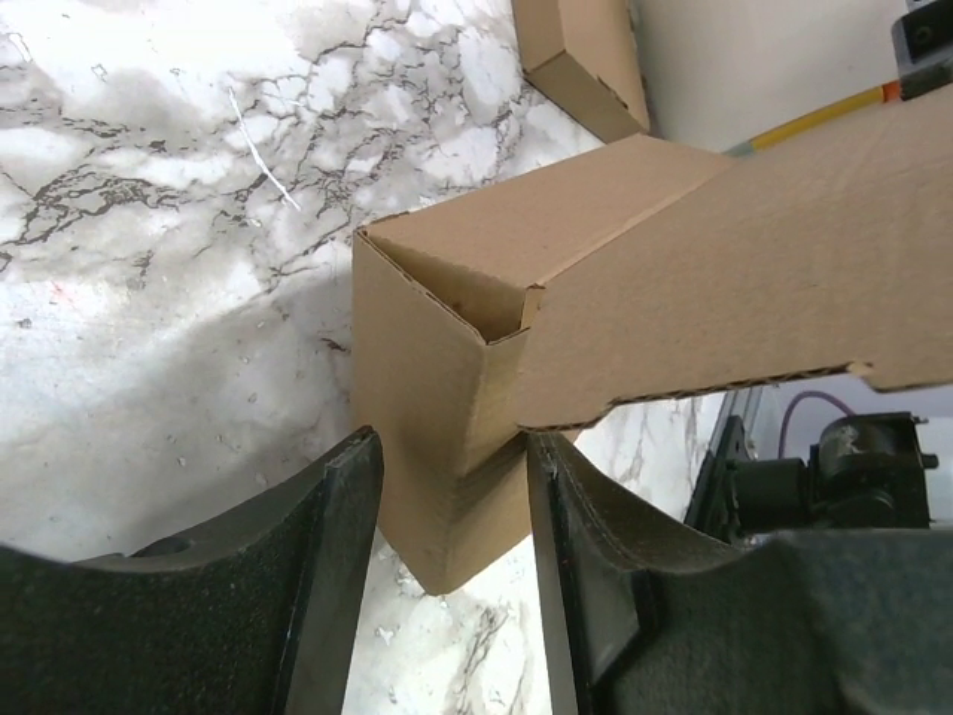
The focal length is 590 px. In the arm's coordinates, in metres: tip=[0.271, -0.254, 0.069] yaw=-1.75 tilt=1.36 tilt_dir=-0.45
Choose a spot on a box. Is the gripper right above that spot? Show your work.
Box: pixel (577, 43)
Where the gripper would land: (453, 437)
Gap right in the picture ≈ 0.137 m
Gap up in the picture ≈ 0.276 m
Picture right, in the arm's axes = (cos(yaw), sin(yaw)) = (cos(-1.75), sin(-1.75)) = (-0.178, -0.984)
Picture up, in the arm's axes = (-sin(yaw), cos(yaw)) = (0.984, -0.178)
Move = gap right * picture right + gap up * picture up = 0.137 * (-0.178, -0.984) + 0.276 * (0.984, -0.178) = (0.247, -0.184) m
New position = tip + move = (0.271, -0.254) + (0.247, -0.184) = (0.518, -0.438) m
Length of the move = sqrt(0.247^2 + (-0.184)^2) = 0.308 m
Lined up (within 0.02 m)? 0.308 >= 0.02, so no
